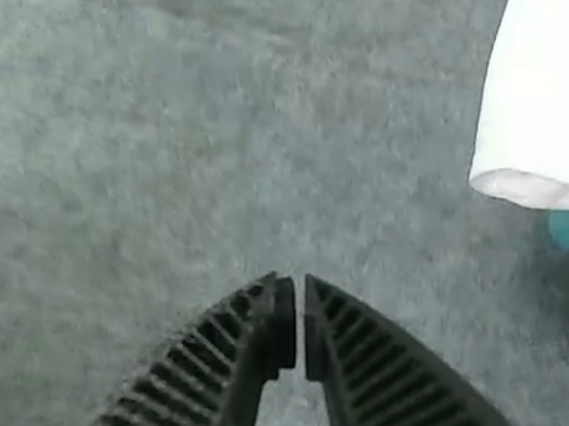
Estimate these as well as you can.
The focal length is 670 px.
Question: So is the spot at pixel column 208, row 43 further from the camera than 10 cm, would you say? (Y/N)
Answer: Y

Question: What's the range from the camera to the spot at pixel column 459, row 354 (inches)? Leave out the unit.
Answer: 8.7

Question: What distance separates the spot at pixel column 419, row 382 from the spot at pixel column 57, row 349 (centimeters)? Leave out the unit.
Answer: 16.3

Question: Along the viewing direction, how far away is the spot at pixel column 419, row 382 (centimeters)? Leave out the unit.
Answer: 10.0

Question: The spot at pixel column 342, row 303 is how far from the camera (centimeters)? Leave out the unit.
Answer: 12.1

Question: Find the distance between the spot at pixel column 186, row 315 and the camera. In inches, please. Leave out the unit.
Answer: 9.0

